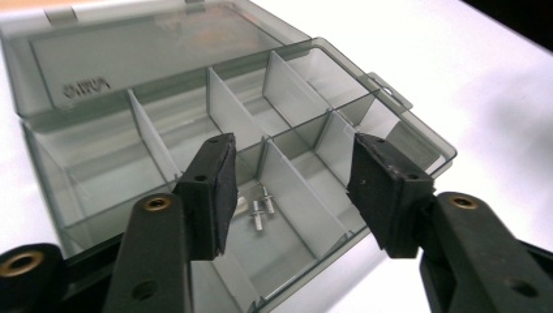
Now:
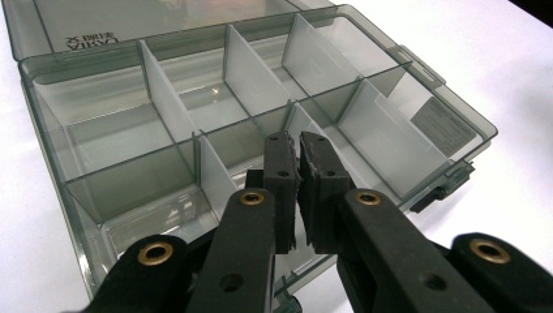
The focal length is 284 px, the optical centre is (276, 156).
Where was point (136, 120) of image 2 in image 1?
[128, 157]
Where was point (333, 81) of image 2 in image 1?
[307, 111]
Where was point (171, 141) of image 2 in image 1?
[161, 177]
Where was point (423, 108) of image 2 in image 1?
[393, 131]
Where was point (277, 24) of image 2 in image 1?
[254, 61]
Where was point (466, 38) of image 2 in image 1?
[441, 54]
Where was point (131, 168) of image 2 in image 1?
[121, 210]
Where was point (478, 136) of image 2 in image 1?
[441, 156]
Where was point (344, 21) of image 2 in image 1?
[319, 52]
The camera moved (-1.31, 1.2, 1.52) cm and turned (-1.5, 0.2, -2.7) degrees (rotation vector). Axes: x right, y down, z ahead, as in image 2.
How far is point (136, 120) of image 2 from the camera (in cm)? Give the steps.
Same point in image 1: (128, 157)
Lens distortion: small
With the camera's turn undone = (128, 157) rotated by (1.5, -0.2, 2.7) degrees = (127, 143)
Shift in y = 143 − 120 = 23 px
Pixels from centre = 143 − 156 = -13 px
Depth = (focal length × move down − pixels from centre × move ahead) / shift = (284 × 1.2 − (-13) × 1.52) / 23 = (340.8 − (-19.76)) / 23 = 360.56 / 23 = 15.7 cm
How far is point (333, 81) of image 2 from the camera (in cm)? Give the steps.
Same point in image 1: (307, 111)
Lens distortion: small
With the camera's turn undone = (307, 111) rotated by (1.5, -0.2, 2.7) degrees = (308, 105)
Shift in x = 308 − 333 = -25 px
Pixels from centre = 308 − 276 = 32 px
Depth = (focal length × move right − pixels from centre × move ahead) / shift = (284 × (-1.31) − 32 × 1.52) / (-25) = (-372.04 − 48.64) / (-25) = -420.68 / (-25) = 16.8 cm
